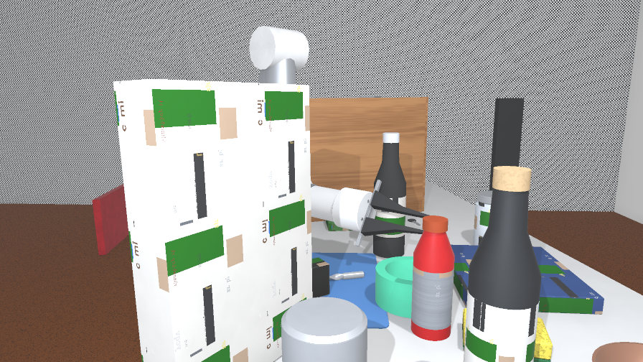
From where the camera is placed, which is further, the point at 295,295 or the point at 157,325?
the point at 295,295

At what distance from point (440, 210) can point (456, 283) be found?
48.5 cm

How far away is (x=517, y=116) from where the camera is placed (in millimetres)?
2600

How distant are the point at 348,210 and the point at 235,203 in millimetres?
339

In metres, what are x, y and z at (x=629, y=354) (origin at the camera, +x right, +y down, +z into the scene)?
(0.333, 0.187, 0.447)

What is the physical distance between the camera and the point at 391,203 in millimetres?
703

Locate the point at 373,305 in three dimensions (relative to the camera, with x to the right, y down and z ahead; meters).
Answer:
(0.074, 0.178, 0.591)

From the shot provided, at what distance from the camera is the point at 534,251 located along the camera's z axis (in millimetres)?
734

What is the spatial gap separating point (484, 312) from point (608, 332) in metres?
0.280

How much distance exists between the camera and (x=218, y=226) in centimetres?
38.0

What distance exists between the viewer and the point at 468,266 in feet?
2.191

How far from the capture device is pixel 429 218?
50.3cm

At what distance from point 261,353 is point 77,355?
70.72 inches

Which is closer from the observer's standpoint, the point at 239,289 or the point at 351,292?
the point at 239,289

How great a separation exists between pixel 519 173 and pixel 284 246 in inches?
9.81

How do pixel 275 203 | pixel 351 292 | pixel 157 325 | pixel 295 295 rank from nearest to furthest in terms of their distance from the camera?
pixel 157 325, pixel 275 203, pixel 295 295, pixel 351 292

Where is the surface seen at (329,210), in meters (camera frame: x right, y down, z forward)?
(0.013, 0.052, 0.737)

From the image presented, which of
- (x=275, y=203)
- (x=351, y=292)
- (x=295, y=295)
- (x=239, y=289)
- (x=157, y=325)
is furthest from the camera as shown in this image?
(x=351, y=292)

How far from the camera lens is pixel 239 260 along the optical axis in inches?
15.98

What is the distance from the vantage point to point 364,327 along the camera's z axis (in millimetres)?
341

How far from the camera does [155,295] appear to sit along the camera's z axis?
1.178 ft

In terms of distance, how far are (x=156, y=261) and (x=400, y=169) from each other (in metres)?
0.506

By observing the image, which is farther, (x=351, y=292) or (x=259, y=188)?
(x=351, y=292)
